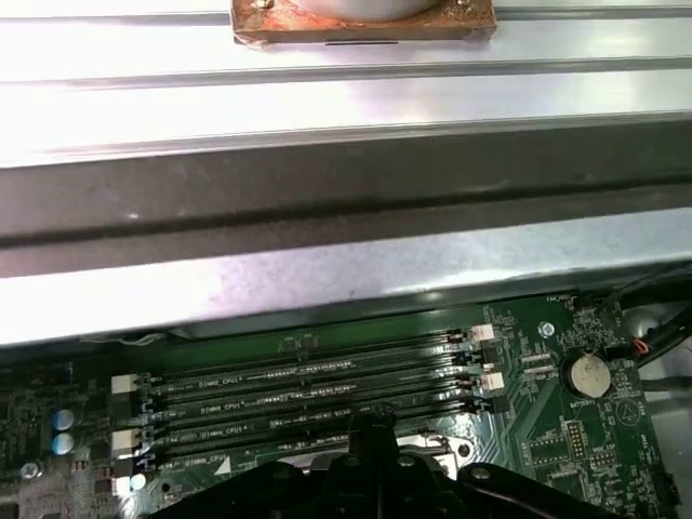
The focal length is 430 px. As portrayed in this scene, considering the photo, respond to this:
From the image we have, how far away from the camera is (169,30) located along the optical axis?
0.235m

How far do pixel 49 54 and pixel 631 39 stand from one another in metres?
0.346

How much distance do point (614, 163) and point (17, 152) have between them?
0.827 feet

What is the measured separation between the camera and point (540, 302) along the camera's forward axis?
8.33 inches

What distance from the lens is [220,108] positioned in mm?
227

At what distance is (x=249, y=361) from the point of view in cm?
18.8

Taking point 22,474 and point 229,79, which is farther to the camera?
point 229,79

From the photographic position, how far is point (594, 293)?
21.5cm

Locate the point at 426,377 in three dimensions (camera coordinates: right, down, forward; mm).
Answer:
(37, 51, 194)

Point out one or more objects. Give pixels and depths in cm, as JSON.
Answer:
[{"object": "round coin battery", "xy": [588, 373], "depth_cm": 20.0}]

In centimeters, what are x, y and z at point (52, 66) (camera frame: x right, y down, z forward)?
(-15.2, -10.3, 22.0)

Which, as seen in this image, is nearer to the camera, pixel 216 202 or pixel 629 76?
pixel 216 202

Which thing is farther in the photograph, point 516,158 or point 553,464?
point 553,464

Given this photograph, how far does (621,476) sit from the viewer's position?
0.648ft

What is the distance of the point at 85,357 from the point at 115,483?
0.174 feet

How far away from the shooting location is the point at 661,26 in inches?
10.96

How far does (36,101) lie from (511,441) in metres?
0.286

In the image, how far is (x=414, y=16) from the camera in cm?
25.4
